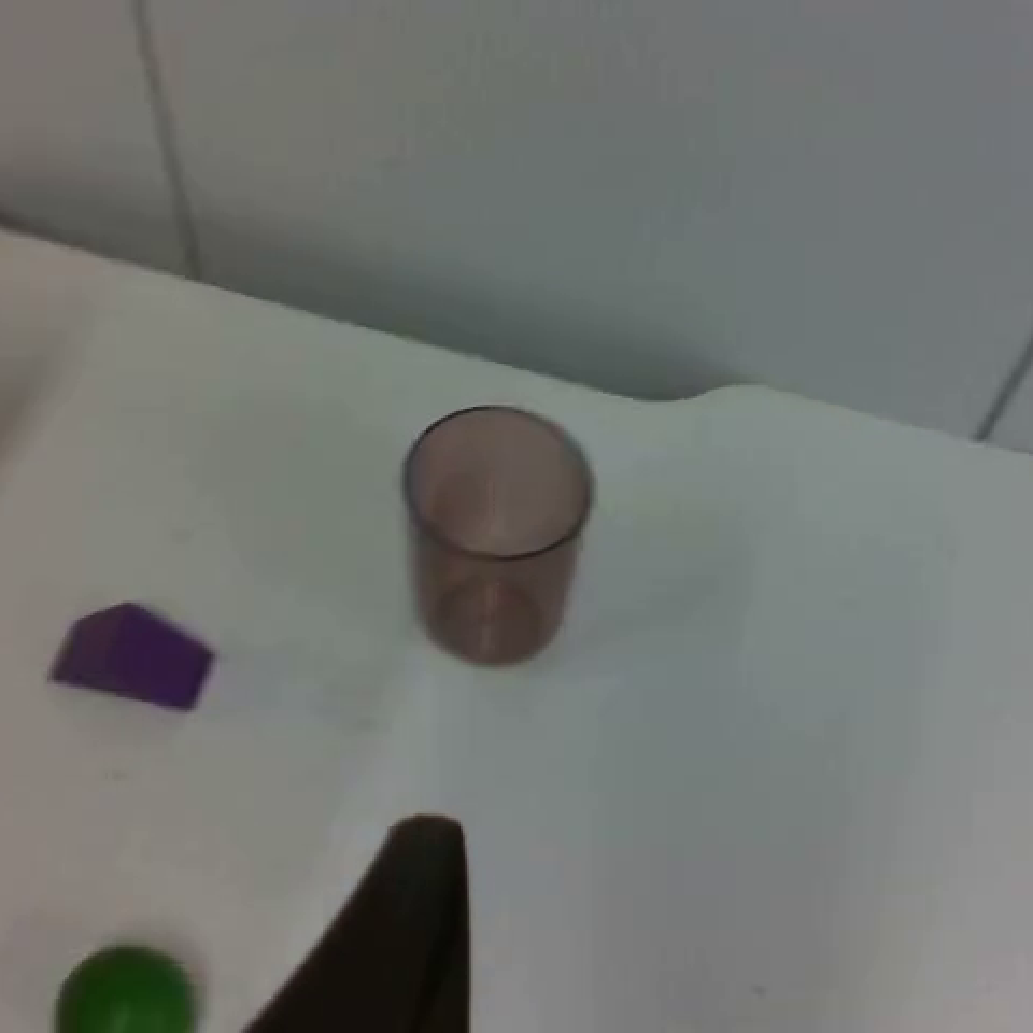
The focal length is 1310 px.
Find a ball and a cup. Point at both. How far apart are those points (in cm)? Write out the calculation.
Ball: pixel (125, 995), depth ~ 42.4 cm
Cup: pixel (498, 532), depth ~ 53.8 cm
Gap across the image ~ 19.0 cm
Depth gap = 53.8 - 42.4 = 11.4 cm
Total distance = sqrt(gap across the image**2 + depth gap**2) = sqrt(19.0**2 + 11.4**2) = 22.2 cm
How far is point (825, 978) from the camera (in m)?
0.481
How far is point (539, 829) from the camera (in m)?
0.505
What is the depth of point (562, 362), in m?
0.679
